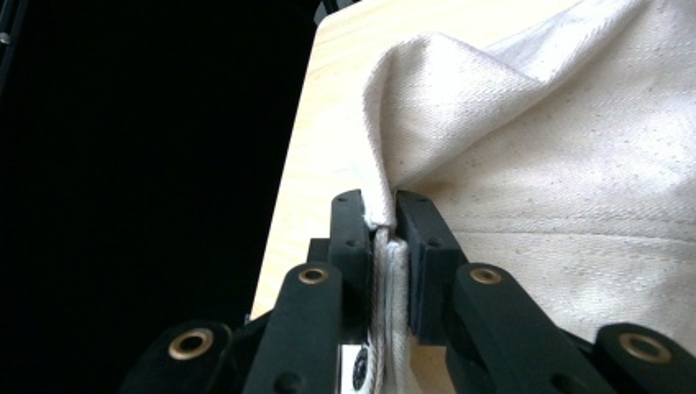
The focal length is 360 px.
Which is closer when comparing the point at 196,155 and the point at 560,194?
the point at 560,194

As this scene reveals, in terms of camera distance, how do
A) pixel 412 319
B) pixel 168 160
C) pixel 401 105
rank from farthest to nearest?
pixel 168 160, pixel 401 105, pixel 412 319

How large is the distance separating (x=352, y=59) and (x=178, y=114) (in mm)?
754

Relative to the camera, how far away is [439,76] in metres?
0.11

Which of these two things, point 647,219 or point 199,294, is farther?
point 199,294

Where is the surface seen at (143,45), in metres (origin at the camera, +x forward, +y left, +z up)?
(0.995, 0.572, 0.426)

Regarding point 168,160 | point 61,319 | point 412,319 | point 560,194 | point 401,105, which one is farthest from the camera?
point 168,160

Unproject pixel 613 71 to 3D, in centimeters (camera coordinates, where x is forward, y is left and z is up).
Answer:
(14.3, -10.7, 5.1)

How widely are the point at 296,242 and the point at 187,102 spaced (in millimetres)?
780

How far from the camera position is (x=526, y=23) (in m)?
0.34

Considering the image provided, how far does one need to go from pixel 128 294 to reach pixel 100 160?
374 mm

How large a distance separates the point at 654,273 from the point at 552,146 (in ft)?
0.20

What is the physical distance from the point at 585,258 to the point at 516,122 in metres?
0.06

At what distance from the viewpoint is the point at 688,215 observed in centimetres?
12.5

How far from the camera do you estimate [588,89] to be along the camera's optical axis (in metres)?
0.15

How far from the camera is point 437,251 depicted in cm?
7.8

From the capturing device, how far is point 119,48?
95.2 cm

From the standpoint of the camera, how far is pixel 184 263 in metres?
1.09

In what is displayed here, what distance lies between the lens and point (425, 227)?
0.09 m

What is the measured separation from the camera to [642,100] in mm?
139

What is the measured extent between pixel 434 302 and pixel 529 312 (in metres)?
0.02

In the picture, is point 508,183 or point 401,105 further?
point 508,183

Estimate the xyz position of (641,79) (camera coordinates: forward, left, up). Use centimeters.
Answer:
(13.8, -11.5, 4.6)
